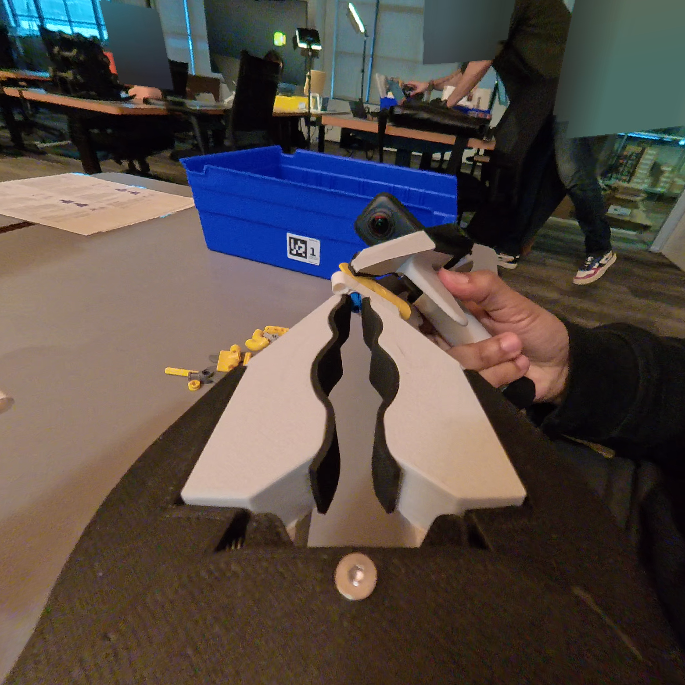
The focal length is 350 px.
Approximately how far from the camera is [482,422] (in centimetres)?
7.8

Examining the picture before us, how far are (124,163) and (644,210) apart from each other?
16.913 feet

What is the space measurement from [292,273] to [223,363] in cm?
18.1

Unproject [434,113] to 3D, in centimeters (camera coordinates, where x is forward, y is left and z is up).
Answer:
(134.9, -36.9, 90.4)

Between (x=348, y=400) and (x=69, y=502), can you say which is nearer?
(x=69, y=502)

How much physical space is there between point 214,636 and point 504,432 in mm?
62

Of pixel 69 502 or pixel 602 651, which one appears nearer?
pixel 602 651

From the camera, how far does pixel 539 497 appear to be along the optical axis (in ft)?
0.207

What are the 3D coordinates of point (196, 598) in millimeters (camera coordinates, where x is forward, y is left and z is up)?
(50, 19, -34)

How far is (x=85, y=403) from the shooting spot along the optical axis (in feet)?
0.774

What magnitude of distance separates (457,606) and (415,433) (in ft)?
0.109

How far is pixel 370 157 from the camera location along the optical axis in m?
2.097

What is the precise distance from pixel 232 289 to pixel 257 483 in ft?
1.084

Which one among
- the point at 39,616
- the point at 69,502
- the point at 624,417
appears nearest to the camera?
the point at 39,616

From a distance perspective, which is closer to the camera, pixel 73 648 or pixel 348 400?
pixel 73 648

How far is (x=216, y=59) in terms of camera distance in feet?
9.976

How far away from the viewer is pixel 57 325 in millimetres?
300

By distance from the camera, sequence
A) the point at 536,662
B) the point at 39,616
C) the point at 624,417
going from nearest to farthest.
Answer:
the point at 536,662
the point at 39,616
the point at 624,417

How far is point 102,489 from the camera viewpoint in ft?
0.625

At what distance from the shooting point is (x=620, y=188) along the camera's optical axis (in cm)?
375.2

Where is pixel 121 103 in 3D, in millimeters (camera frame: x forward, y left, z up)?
(2002, 1205, 1326)

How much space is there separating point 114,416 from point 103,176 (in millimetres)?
661

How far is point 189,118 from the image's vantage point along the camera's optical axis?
7.429 ft
